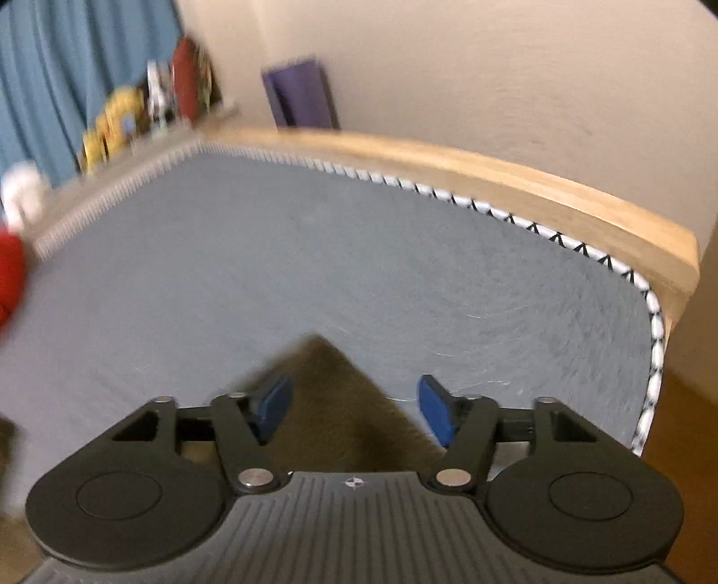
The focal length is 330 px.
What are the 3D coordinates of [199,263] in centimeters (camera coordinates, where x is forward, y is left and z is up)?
(44.9, 22.8, 5.7)

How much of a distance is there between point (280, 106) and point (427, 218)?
863mm

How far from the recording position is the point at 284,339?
31.0cm

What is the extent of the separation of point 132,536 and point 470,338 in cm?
26.5

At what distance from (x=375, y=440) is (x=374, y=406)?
0.027m

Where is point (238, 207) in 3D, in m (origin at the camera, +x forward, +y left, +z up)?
(0.560, 0.212, 0.169)

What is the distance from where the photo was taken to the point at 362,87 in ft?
2.977

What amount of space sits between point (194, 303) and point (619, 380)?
0.450 meters

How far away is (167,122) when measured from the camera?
1.074 meters

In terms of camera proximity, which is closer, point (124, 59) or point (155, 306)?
point (155, 306)

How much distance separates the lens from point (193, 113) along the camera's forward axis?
105.3 centimetres

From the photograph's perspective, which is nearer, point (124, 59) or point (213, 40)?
point (213, 40)

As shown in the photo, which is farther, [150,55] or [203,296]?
[150,55]

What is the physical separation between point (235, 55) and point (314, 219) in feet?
3.669

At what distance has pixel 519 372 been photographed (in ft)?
0.764

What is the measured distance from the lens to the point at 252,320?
1.108 ft

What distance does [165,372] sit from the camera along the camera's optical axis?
309 mm

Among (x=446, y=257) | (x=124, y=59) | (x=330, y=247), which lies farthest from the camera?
(x=124, y=59)

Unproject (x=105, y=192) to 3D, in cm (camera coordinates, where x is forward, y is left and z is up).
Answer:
(96.9, 96.3, 42.2)

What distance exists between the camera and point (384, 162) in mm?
491

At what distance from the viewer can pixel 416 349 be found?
0.888 ft

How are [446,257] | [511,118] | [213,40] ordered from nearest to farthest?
[446,257] < [511,118] < [213,40]

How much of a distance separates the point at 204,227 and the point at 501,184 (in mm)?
473
